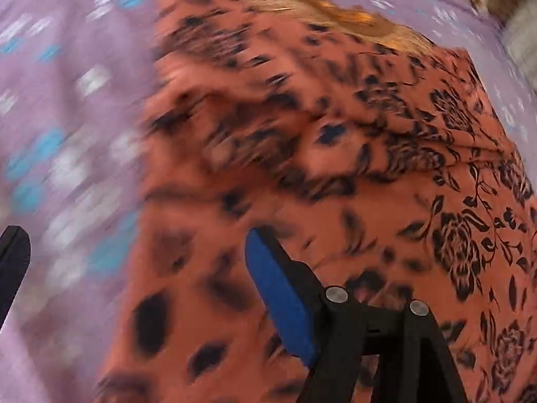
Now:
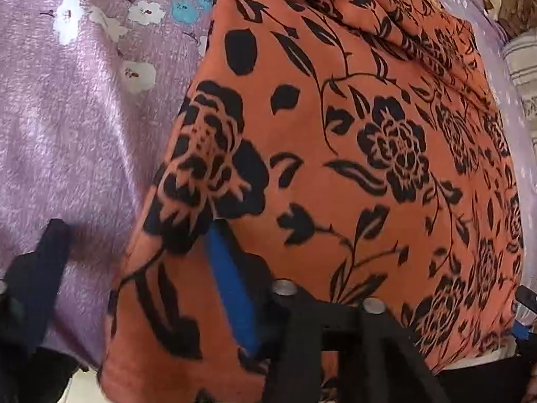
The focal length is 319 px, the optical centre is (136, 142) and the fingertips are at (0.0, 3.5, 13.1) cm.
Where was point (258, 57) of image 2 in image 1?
[176, 324]
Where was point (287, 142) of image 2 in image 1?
[213, 395]
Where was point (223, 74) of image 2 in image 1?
[133, 357]
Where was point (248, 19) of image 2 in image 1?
[167, 270]
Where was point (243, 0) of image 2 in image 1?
[164, 238]
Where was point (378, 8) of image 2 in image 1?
[354, 133]
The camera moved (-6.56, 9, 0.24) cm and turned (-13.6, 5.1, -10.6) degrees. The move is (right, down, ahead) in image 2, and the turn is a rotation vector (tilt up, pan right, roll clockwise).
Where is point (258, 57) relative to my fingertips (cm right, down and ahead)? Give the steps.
Match in image 1: (176, 324)
Lens distortion: too large to triangulate
Depth: about 14.9 cm
Right of the camera: about 6.1 cm
Down from the camera: about -4.3 cm
From the fingertips = (right, down, depth) - fingertips = (6.1, -4.3, 14.9) - (0.0, 3.5, 13.1) = (6.1, -7.8, 1.8) cm
Is that point where the fingertips would close? no
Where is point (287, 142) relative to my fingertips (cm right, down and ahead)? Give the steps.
Match in image 1: (213, 395)
Lens distortion: too large to triangulate
Depth: about 14.0 cm
Right of the camera: about 7.2 cm
Down from the camera: about 0.0 cm
From the fingertips = (right, down, depth) - fingertips = (7.2, 0.0, 14.0) - (0.0, 3.5, 13.1) = (7.2, -3.5, 0.9) cm
Is that point where the fingertips would close? no
